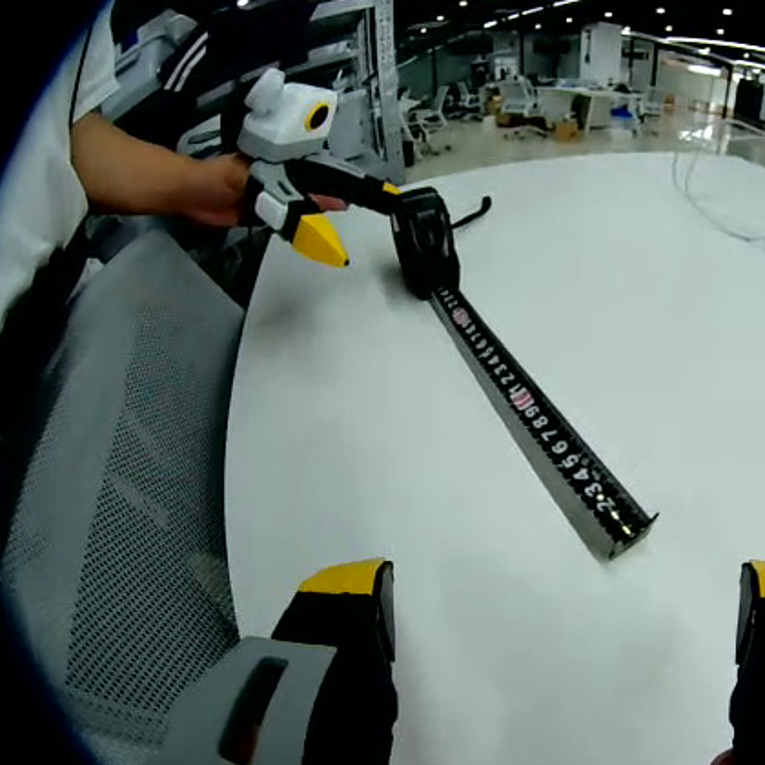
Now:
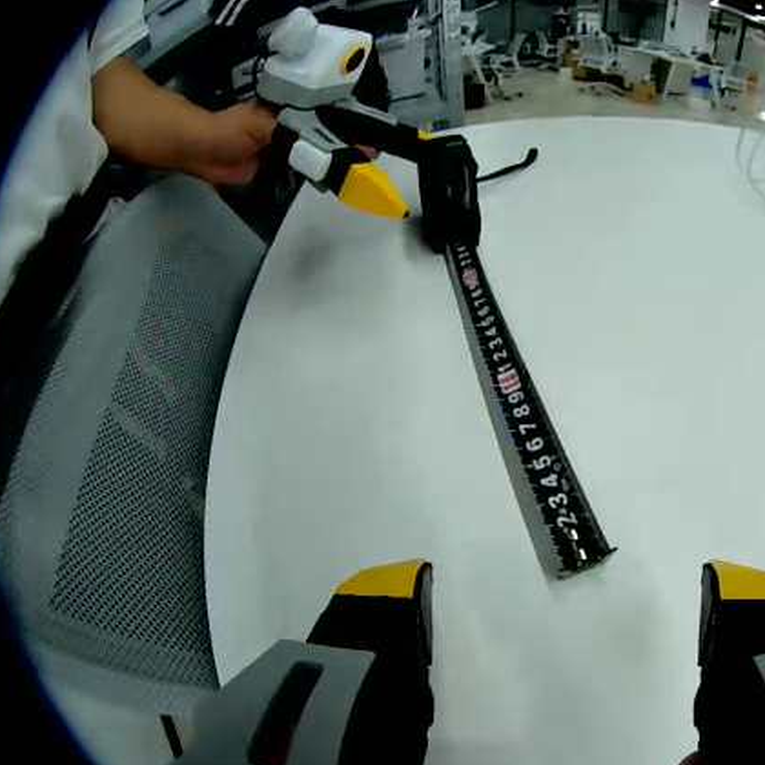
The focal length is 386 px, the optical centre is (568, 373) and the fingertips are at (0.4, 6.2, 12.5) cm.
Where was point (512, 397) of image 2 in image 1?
[529, 412]
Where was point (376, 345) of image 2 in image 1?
[375, 388]
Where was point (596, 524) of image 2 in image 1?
[633, 502]
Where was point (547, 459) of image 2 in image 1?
[574, 458]
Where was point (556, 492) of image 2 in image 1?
[589, 483]
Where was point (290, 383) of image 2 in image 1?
[293, 430]
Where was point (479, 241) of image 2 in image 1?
[460, 284]
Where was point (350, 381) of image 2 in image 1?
[361, 421]
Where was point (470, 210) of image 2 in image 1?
[449, 257]
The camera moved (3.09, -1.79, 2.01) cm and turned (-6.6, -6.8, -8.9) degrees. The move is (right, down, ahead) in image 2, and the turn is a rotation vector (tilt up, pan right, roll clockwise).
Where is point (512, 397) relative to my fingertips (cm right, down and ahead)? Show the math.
Match in image 1: (529, 412)
Lens distortion: small
Without the rotation = (529, 412) rotated by (6.6, 6.8, 8.9) degrees = (573, 365)
Disparity in x = 573 - 512 = 61 px
Pixels from centre = 573 - 568 = 5 px
Depth = (focal length · move right - pixels from centre · move ahead) / disparity = (386 · 3.09 - 5 · 2.01) / 61 = (1192.74 - 10.05) / 61 = 1182.69 / 61 = 19.4 cm
Right of the camera = (x - centre x) · depth / focal length = (512 - 568) · 19.4 / 386 = -2.8 cm
Down from the camera = (y - centre y) · depth / focal length = (397 - 373) · 19.4 / 386 = 1.2 cm
Offset = (right, down, depth) - fingertips = (-2.8, 1.2, 19.4) - (0.4, 6.2, 12.5) = (-3.2, -5.0, 6.9) cm
Between the fingers? no
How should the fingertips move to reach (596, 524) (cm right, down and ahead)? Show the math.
Match in image 1: (633, 502)
Lens distortion: small
Without the rotation = (633, 502) rotated by (6.6, 6.8, 8.9) degrees = (661, 469)
Disparity in x = 661 - 596 = 65 px
Pixels from centre = 661 - 568 = 93 px
Depth = (focal length · move right - pixels from centre · move ahead) / disparity = (386 · 3.09 - 93 · 2.01) / 65 = (1192.74 - 186.93) / 65 = 1005.81 / 65 = 15.5 cm
Right of the camera ≈ 1.2 cm
Down from the camera ≈ 6.4 cm
Offset = (right, down, depth) - fingertips = (1.2, 6.4, 15.5) - (0.4, 6.2, 12.5) = (0.8, 0.2, 3.0) cm
Between the fingers? no
